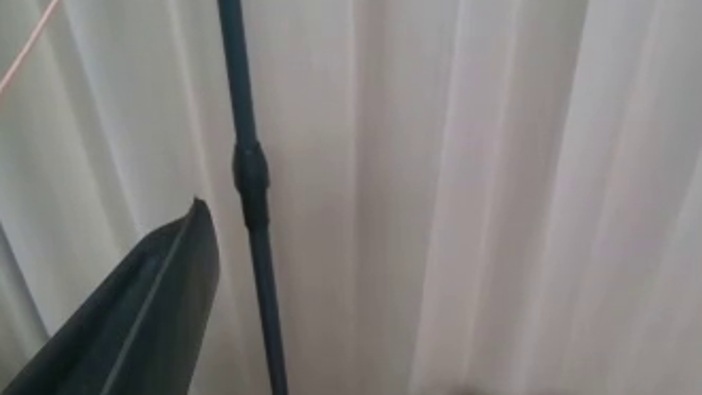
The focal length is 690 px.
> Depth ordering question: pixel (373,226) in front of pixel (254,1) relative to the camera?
No
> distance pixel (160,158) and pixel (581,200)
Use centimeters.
58.2 cm
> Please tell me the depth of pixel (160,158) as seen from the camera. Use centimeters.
98.1 cm
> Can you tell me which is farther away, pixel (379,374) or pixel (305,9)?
Pixel (379,374)
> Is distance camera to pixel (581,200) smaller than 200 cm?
Yes
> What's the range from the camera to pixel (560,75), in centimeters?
83.5 cm
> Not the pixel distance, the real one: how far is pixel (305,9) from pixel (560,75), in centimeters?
31.1 cm
